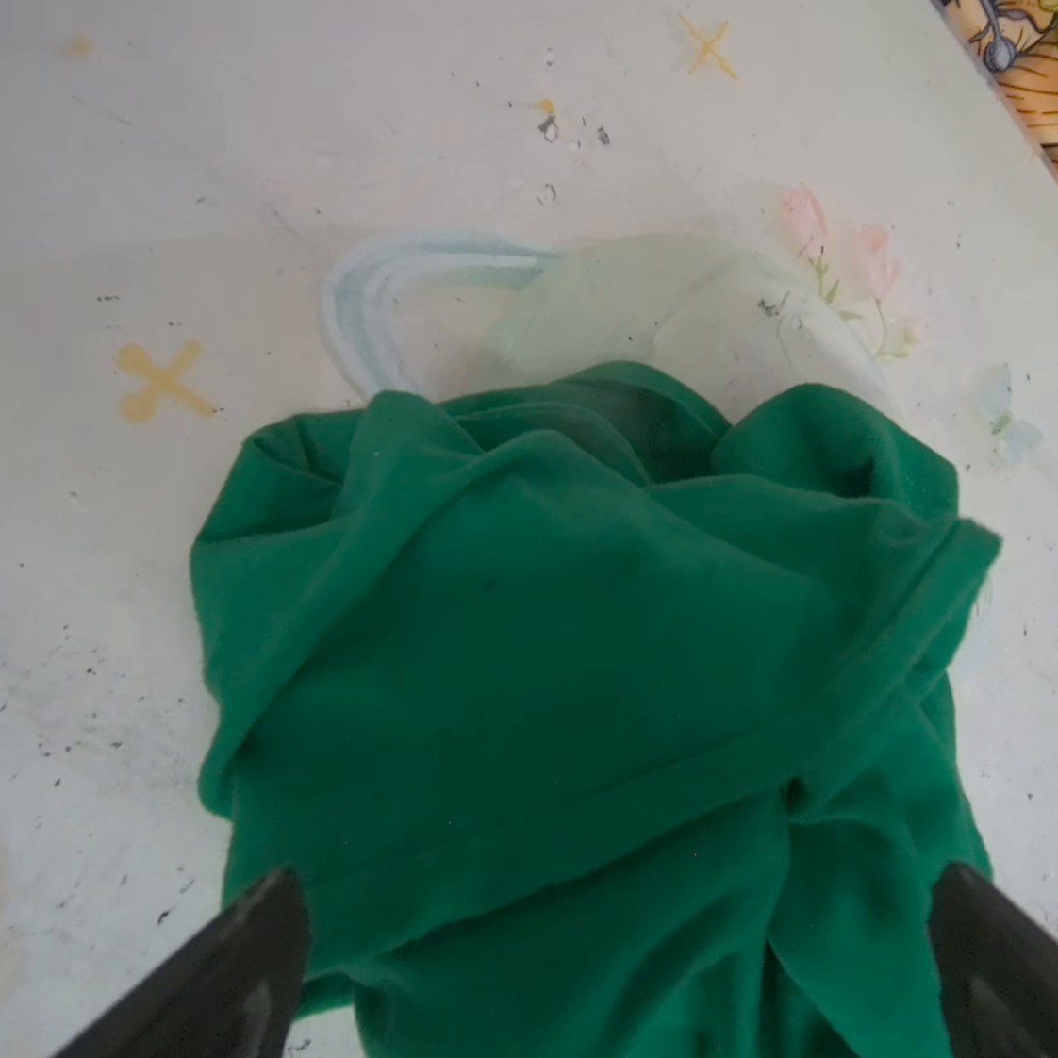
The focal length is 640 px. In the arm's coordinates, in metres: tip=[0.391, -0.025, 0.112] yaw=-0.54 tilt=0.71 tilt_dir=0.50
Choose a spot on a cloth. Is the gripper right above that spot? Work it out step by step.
Cloth: at (585, 626)
Spot straight below the gripper: (591, 887)
Offset right in the picture ~ 0.002 m
Offset up in the picture ~ 0.040 m
Picture right, in the arm's axes = (cos(yaw), sin(yaw)) = (cos(-0.54), sin(-0.54)) = (0.858, -0.514)
Picture up, in the arm's axes = (-sin(yaw), cos(yaw)) = (0.514, 0.858)
Move = offset right * picture right + offset up * picture up = 0.002 * (0.858, -0.514) + 0.040 * (0.514, 0.858) = (0.022, 0.033) m
Target = tip + move = (0.391, -0.025) + (0.022, 0.033) = (0.413, 0.008) m
Length of the move = sqrt(0.022**2 + 0.033**2) = 0.040 m
Lined up (within 0.02 m)? 0.040 >= 0.02, so no
